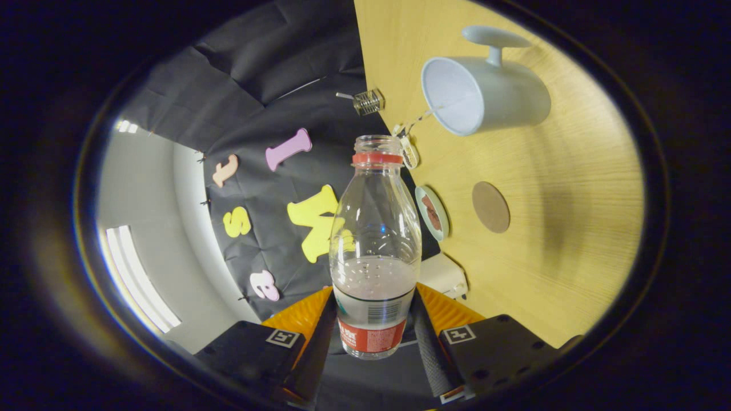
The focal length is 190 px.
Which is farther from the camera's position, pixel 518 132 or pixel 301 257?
pixel 301 257

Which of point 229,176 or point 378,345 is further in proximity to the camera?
point 229,176

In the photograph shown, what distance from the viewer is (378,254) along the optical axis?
3.87 inches

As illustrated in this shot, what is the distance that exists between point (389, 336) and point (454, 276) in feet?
1.492

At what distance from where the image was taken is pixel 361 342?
105 millimetres

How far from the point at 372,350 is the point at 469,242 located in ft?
1.219

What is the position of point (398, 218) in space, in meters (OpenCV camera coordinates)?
(0.014, 0.004, 0.101)

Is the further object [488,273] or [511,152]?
[488,273]

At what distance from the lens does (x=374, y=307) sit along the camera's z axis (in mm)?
98

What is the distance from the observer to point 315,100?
832 millimetres

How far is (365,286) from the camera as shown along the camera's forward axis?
9.8 cm

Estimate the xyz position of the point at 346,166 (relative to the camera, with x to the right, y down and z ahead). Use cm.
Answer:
(-11.9, -24.7, 85.2)

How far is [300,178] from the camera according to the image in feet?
2.914

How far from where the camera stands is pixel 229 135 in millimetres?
863

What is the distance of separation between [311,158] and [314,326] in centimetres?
91.7

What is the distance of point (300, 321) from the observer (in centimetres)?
8.3

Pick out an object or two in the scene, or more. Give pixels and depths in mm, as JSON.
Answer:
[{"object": "uncapped bottle", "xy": [374, 250], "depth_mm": 98}]
